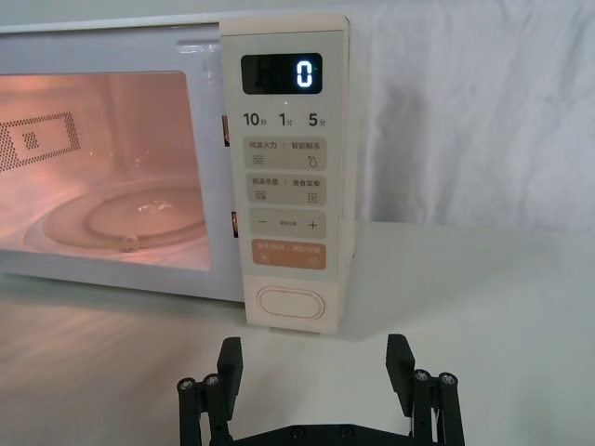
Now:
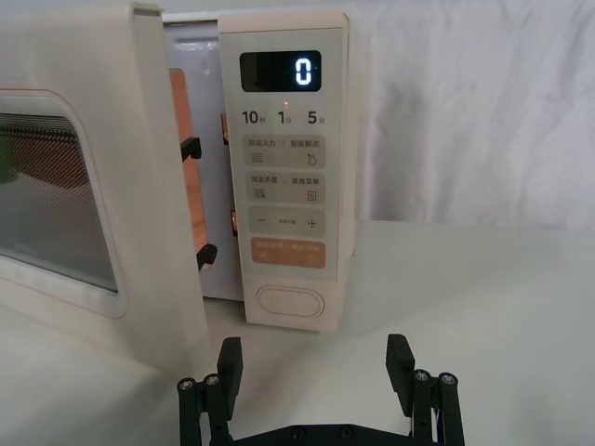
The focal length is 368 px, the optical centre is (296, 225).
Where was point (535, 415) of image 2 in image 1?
[535, 417]
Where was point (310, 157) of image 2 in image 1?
[311, 159]
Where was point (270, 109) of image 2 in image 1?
[271, 111]
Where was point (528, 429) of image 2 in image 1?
[527, 431]
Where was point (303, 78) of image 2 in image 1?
[304, 80]
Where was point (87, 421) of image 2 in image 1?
[88, 421]
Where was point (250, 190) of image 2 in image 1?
[251, 191]
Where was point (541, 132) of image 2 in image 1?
[541, 134]
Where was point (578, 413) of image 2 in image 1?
[578, 415]
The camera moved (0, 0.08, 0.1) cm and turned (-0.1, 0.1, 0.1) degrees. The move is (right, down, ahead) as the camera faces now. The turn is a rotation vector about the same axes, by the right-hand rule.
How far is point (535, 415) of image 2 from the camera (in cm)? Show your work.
Match in image 1: (535, 417)
Lens distortion: small
Without the rotation = (535, 417) rotated by (0.1, -0.1, -0.1) degrees = (534, 416)
Parallax in x = 534 - 535 = -1 px, too small to triangulate
Depth: about 25.2 cm
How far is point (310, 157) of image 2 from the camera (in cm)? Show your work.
Match in image 1: (311, 159)
Lens distortion: small
Without the rotation = (311, 159) rotated by (0.1, -0.1, -0.1) degrees = (310, 158)
Parallax in y = 158 - 157 = 1 px, too small to triangulate
Depth: about 25.1 cm
